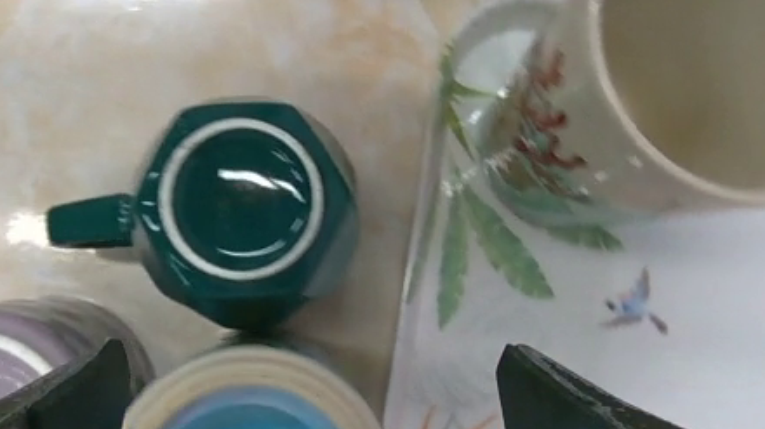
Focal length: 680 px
The arm nudges the dark green mug located at x=239, y=219 directly toward the cream mug located at x=703, y=75. In which image direction does the dark green mug located at x=239, y=219 move, left or right?
right

In the picture, is moving to the leaf-patterned tray located at x=734, y=323 from the centre a move towards or away from the left edge?
away from

In the camera image, with column numbers increasing leftward, does the cream mug located at x=703, y=75 have a smaller or larger column number than the gripper?
smaller

Trimming the picture strip by strip from its top, does the dark green mug located at x=239, y=219 survive longer than the cream mug located at x=703, y=75?
yes

